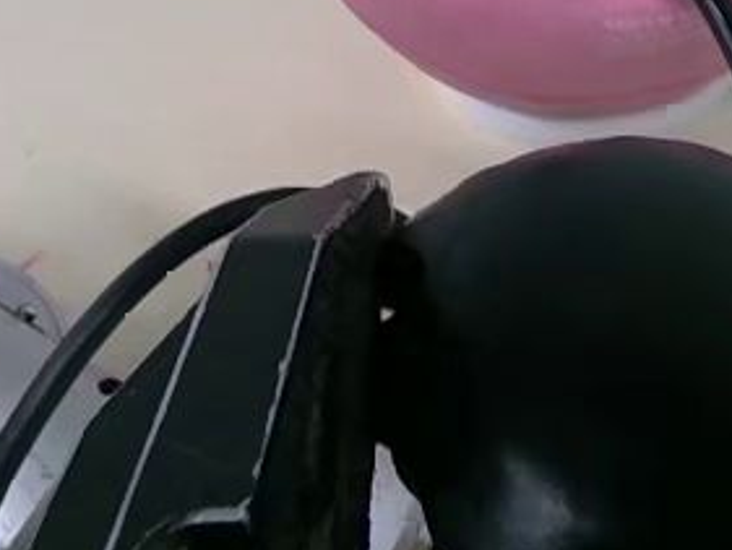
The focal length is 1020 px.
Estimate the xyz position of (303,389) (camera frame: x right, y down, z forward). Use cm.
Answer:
(-0.4, 0.7, 7.0)

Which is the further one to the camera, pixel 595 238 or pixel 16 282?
pixel 16 282

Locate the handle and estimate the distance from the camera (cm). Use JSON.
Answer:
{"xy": [616, 381], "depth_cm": 7.5}

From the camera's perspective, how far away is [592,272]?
8.1 cm

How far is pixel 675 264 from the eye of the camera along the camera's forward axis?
81 millimetres

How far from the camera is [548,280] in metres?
0.082

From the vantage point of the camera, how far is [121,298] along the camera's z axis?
181 mm

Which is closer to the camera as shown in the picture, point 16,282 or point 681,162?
point 681,162

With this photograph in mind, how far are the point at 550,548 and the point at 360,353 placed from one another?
0.89 inches

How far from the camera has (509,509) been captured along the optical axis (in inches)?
2.93

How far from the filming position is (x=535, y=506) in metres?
0.074

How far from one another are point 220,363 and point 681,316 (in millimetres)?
35

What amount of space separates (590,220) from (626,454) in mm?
21

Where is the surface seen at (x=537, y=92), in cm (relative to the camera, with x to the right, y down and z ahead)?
(4.6, -4.9, 27.2)

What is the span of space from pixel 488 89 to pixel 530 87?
14mm

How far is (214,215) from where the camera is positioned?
18.3 centimetres

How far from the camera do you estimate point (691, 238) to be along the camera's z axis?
0.082m

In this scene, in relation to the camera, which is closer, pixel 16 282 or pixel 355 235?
pixel 355 235
